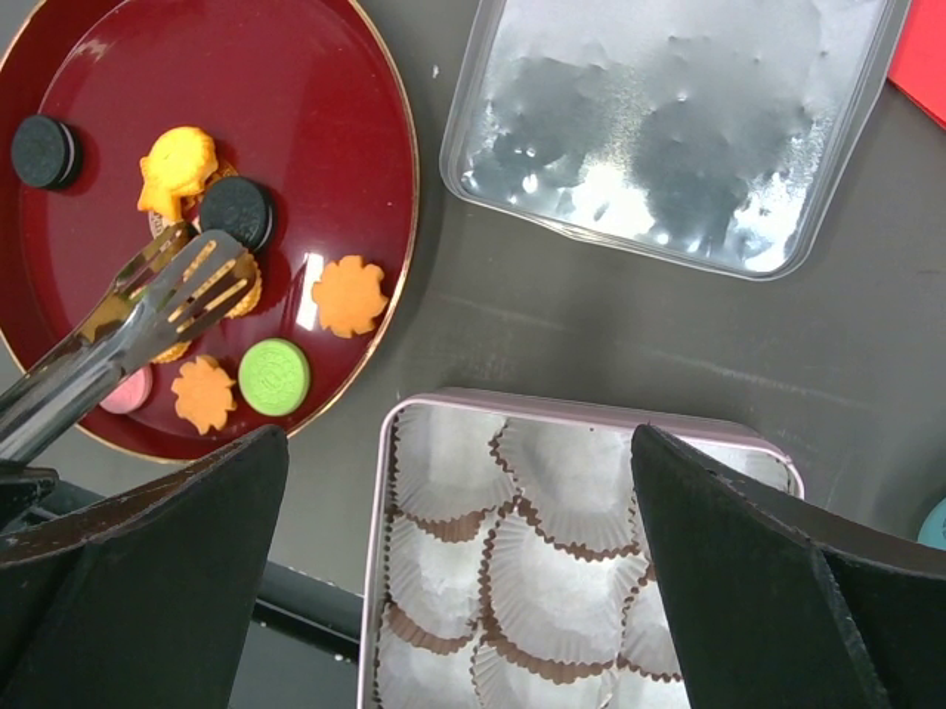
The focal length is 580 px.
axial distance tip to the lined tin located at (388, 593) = 2.1 cm
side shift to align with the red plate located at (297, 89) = left by 9.6 cm
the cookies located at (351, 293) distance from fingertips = 18.4 cm
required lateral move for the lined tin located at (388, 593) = left
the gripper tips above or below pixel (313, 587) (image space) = above
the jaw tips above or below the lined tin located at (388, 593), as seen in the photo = above
